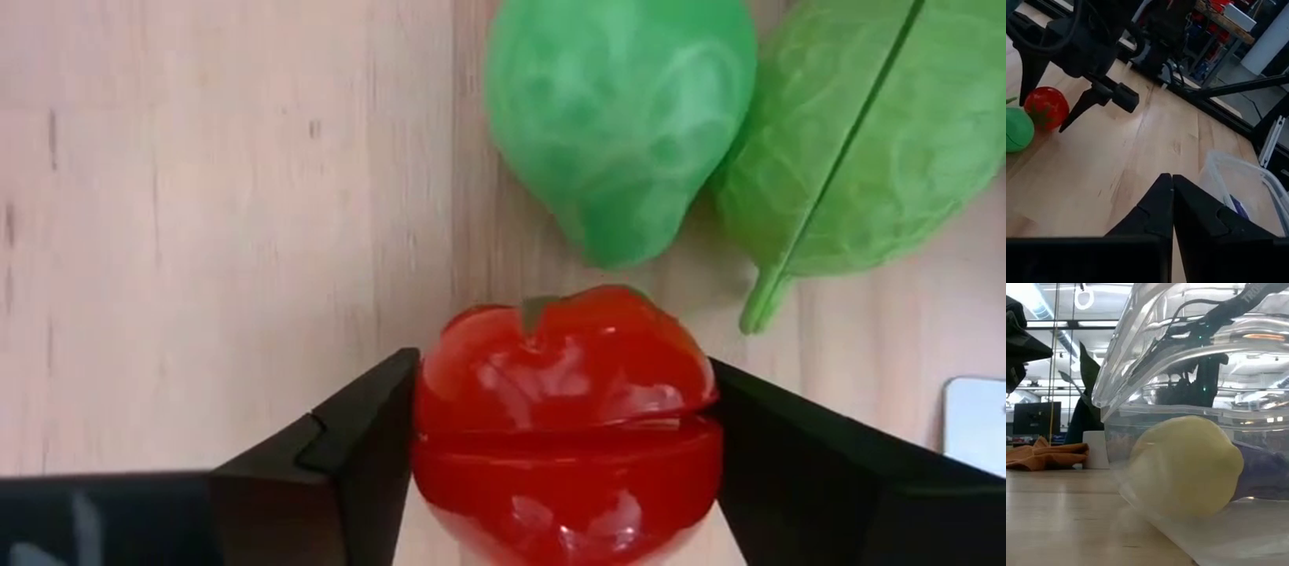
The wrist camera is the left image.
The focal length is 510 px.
Prompt: Camera distance of the green leafy vegetable @ (850, 144)? Tell me briefly.
Response: Estimated at 9 centimeters.

Prompt: Camera distance of the red toy tomato @ (566, 411)? Tell me briefly.
Response: Estimated at 8 centimeters.

Prompt: Camera distance of the round green fruit @ (621, 117)? Tell me briefly.
Response: Estimated at 8 centimeters.

Prompt: Camera distance of the small white card @ (975, 424)? Tell me briefly.
Response: Estimated at 14 centimeters.

Prompt: Camera distance of the spot at (525, 28)? Tell me briefly.
Response: Estimated at 9 centimeters.

Prompt: Camera distance of the spot at (141, 173)? Tell me briefly.
Response: Estimated at 12 centimeters.

